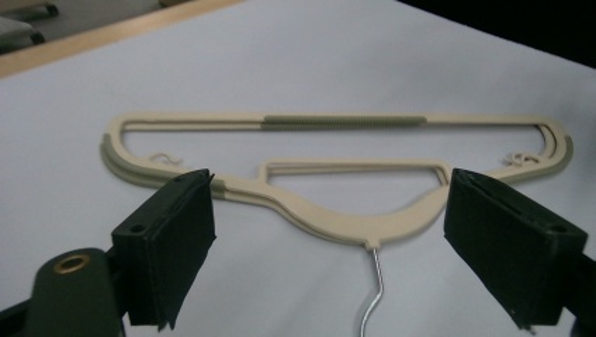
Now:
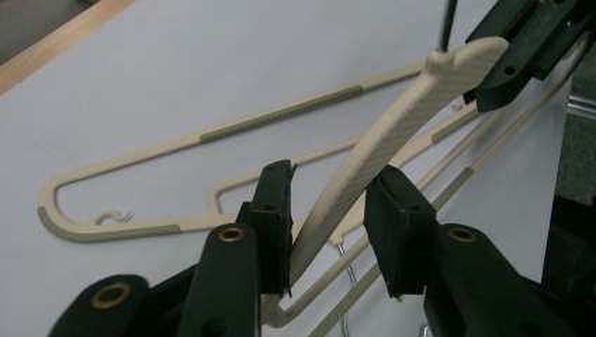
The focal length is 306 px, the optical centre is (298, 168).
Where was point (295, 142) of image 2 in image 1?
[351, 147]
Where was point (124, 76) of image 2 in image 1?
[209, 53]
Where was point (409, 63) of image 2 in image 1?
[472, 112]
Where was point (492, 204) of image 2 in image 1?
hidden
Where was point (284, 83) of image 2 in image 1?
[351, 97]
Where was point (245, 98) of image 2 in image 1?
[312, 99]
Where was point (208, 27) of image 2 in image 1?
[293, 36]
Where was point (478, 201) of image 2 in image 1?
hidden
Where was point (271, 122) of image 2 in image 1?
[332, 124]
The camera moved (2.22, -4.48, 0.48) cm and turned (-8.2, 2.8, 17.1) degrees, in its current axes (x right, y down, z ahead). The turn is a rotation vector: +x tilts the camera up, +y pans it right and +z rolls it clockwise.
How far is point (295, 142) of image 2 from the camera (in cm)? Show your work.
In image 1: (351, 147)
Lens distortion: small
Corrected for the turn = (351, 147) rotated by (8.2, -2.8, -17.1) degrees = (322, 90)
Disparity in y = 90 - 142 = -52 px
Pixels from centre = 90 - 168 = -78 px
Depth = (focal length * move down - pixels from centre * move ahead) / disparity = (306 * (-4.48) - (-78) * 0.48) / (-52) = (-1370.88 - (-37.44)) / (-52) = -1333.44 / (-52) = 25.6 cm
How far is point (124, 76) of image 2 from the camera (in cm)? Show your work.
In image 1: (209, 53)
Lens distortion: small
Corrected for the turn = (209, 53) rotated by (8.2, -2.8, -17.1) degrees = (147, 35)
Disparity in y = 35 - 76 = -41 px
Pixels from centre = 35 - 168 = -133 px
Depth = (focal length * move down - pixels from centre * move ahead) / disparity = (306 * (-4.48) - (-133) * 0.48) / (-41) = (-1370.88 - (-63.84)) / (-41) = -1307.04 / (-41) = 31.9 cm
